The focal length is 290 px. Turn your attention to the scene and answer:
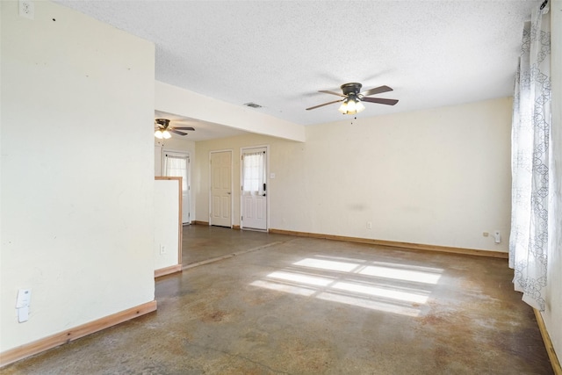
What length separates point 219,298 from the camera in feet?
10.3

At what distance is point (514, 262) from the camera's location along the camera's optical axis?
10.5 ft

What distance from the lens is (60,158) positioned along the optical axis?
2.27 meters

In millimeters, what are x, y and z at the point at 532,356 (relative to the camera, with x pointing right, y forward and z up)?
(1800, 2096, -1206)

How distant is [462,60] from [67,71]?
3879 mm

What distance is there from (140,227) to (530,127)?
3.68m

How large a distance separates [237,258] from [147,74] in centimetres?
309

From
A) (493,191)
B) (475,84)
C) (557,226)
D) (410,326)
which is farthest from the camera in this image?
(493,191)

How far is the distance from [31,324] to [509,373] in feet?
10.8

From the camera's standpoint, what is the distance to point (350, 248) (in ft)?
18.4

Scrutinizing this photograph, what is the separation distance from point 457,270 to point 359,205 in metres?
2.34

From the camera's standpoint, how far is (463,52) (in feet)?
10.1

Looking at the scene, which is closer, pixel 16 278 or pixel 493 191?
pixel 16 278

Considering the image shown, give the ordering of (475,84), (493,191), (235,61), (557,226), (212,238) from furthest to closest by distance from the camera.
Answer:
(212,238) → (493,191) → (475,84) → (235,61) → (557,226)

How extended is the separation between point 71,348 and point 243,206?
595cm

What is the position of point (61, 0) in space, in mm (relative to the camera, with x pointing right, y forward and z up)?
(-1681, 2238, 1429)

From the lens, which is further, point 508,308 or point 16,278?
point 508,308

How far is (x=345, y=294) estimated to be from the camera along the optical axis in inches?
129

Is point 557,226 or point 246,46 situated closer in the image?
point 557,226

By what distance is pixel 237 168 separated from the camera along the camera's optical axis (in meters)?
8.23

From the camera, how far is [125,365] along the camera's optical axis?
6.51 feet

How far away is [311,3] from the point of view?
226 cm

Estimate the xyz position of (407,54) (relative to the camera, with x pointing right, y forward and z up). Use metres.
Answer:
(1.35, 3.14, 1.43)
